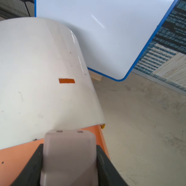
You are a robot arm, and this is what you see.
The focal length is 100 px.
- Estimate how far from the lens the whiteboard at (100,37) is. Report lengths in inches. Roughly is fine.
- ~11 inches
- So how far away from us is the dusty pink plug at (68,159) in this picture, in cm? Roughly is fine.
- ~7 centimeters
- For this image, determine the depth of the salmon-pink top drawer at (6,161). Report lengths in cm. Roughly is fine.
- ~13 centimeters
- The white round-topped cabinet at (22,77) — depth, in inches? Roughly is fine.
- ~4 inches
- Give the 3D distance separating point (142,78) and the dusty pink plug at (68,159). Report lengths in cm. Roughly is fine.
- ~46 centimeters
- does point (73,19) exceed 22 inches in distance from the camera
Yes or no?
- no
